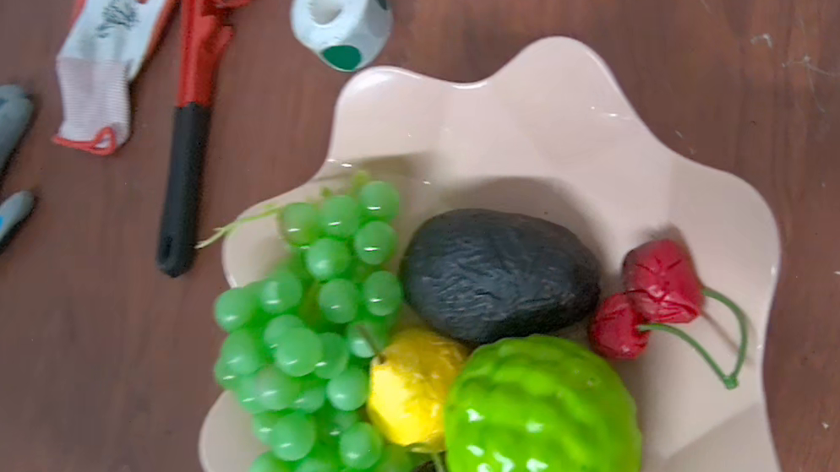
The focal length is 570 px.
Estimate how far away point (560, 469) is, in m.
0.196
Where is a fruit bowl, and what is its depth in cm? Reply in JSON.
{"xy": [532, 140], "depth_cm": 26.2}
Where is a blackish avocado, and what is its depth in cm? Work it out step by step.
Pixel: (499, 273)
Edges: (404, 287), (594, 255)
Size in the image = sqrt((594 - 404)**2 + (287 - 255)**2) = 193 px
Physical size ~ 8.2 cm
Depth = focal length * physical size / size in the image = 570 * 8.2 / 193 = 24.2 cm
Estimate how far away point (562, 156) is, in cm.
25.8
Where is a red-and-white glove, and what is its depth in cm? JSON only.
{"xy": [121, 17], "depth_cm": 44.2}
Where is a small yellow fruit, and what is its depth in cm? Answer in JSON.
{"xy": [419, 362], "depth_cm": 24.4}
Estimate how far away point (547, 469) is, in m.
0.196
